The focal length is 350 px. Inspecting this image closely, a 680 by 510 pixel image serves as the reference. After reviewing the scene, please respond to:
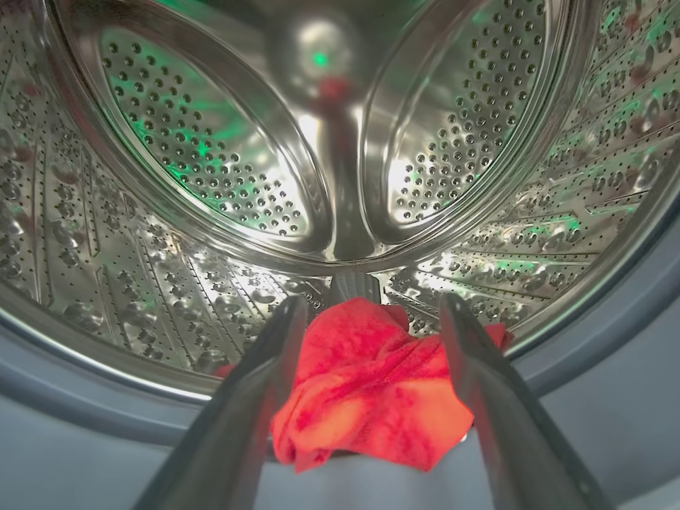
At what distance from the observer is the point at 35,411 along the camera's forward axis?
16.5cm

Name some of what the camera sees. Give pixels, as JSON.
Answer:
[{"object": "crumpled red garment", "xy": [372, 397]}, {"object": "steel drum", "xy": [201, 142]}]

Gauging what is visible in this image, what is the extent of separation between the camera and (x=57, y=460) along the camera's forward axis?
153 mm

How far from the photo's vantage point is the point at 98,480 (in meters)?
0.152

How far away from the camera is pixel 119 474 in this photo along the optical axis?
0.511 ft

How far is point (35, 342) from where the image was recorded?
19.1 centimetres

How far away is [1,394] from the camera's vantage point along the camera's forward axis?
0.162 metres

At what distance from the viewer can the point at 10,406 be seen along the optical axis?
161 mm
